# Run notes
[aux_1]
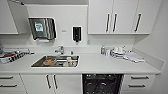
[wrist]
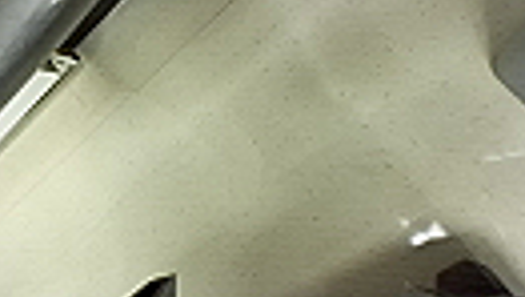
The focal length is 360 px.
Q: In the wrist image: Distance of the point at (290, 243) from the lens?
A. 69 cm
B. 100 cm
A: A. 69 cm
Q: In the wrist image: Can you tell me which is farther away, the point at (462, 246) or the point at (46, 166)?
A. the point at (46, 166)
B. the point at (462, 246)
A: A. the point at (46, 166)
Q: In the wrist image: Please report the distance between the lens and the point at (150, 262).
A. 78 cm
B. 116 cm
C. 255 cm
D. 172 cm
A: A. 78 cm
